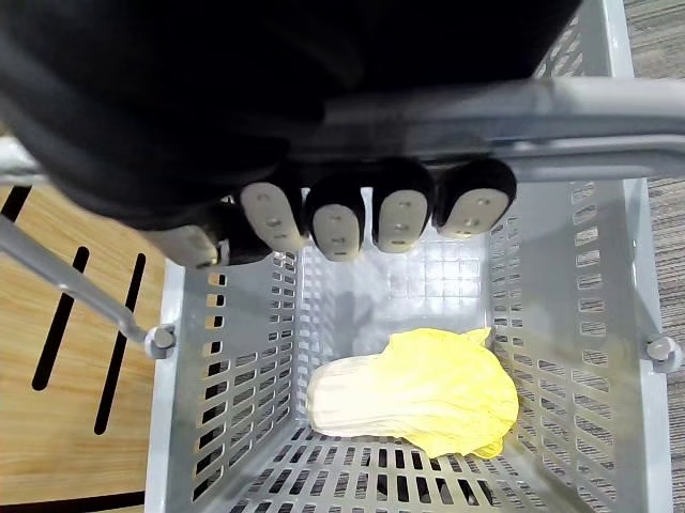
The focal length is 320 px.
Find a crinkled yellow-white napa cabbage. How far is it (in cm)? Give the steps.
Pixel: (412, 391)
Edge pixels: (308, 393), (516, 393)
Span in pixels = 516 - 308 = 208 px
True span ≈ 18.6 cm
Depth = focal length × true span / span in pixels = 320 × 18.6 / 208 = 28.6 cm
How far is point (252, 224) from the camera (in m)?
0.089
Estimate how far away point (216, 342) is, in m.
0.224
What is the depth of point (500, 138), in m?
0.071
